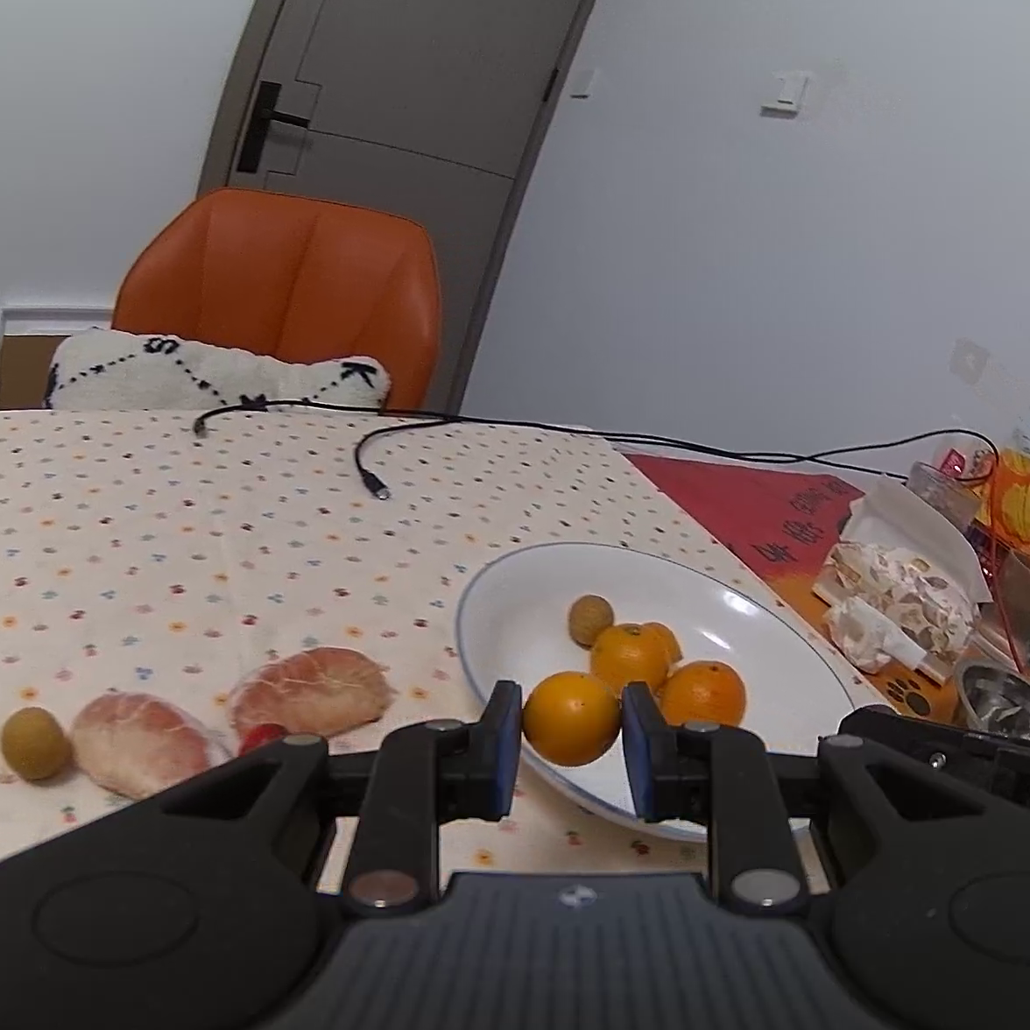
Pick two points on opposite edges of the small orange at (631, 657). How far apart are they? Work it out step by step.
Real span ~ 3.7 cm
Opposite edges: (590, 661), (667, 654)
Apparent span = sqrt((667 - 590)**2 + (661 - 654)**2) = 77 px
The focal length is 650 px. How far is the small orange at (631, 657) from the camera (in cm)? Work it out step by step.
Depth = focal length * real span / apparent span = 650 * 3.7 / 77 = 31.2 cm
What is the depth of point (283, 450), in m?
0.448
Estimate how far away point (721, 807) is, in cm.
7.9
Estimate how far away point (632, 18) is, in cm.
128.9
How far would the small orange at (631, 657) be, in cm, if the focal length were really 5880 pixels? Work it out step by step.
Depth = focal length * real span / apparent span = 5880 * 3.7 / 77 = 282.5 cm
